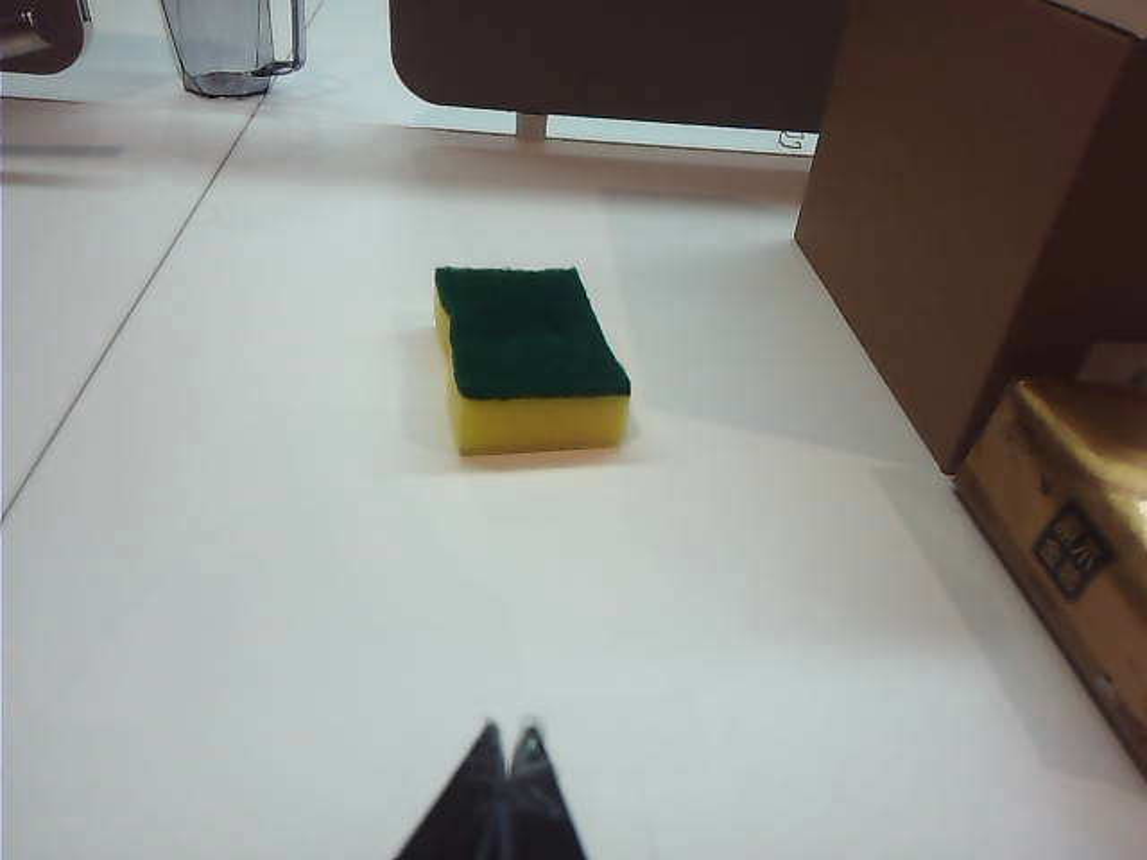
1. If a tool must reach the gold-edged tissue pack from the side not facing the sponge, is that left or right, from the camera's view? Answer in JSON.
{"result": "right"}
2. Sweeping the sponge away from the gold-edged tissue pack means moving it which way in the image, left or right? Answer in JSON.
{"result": "left"}
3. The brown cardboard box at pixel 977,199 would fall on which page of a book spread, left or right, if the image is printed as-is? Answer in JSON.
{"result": "right"}
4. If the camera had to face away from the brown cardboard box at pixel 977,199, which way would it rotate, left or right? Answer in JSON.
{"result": "left"}
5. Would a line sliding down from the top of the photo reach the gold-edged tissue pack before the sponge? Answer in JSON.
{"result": "no"}
